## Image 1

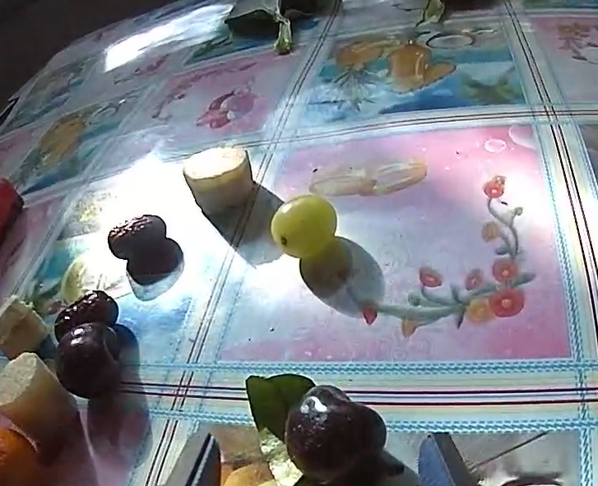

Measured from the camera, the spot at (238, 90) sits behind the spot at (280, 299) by 148mm.
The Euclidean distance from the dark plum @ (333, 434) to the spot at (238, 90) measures 272mm.
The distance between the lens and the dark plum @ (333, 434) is 123mm.
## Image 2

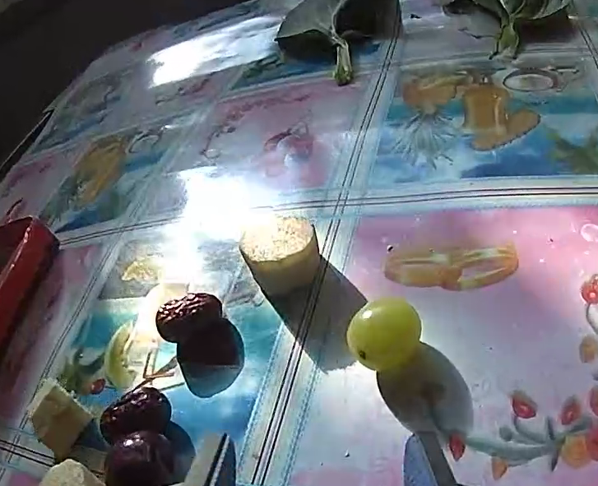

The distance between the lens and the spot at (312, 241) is 204mm.
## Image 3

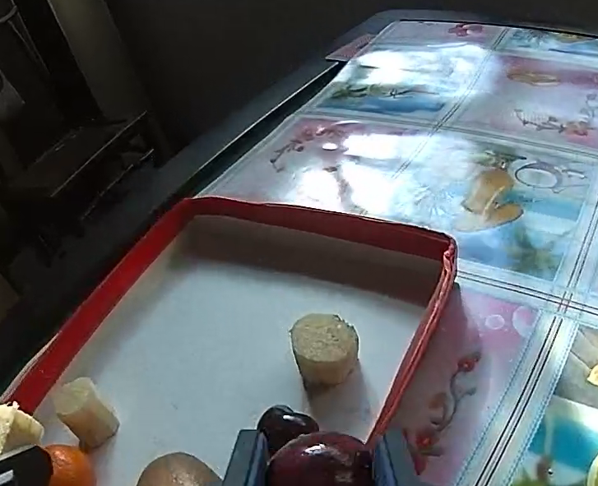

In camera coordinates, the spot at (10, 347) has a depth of 335mm.
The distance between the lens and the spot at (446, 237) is 254mm.
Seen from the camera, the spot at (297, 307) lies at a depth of 286mm.
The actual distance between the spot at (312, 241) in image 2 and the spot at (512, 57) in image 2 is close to 204mm.
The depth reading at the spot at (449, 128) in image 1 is 236mm.
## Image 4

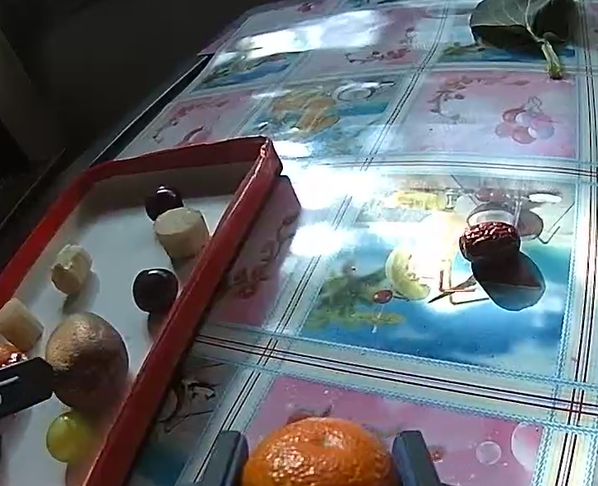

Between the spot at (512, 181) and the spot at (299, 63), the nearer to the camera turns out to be the spot at (512, 181).
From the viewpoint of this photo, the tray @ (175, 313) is 241mm away.
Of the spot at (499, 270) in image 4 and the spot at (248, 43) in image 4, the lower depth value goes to the spot at (499, 270) in image 4.
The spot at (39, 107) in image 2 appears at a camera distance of 1636mm.
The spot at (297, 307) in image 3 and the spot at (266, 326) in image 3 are 20mm apart.
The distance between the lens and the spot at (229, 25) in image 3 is 1640mm.
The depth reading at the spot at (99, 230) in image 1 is 272mm.
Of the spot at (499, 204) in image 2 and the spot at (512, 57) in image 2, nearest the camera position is the spot at (499, 204) in image 2.
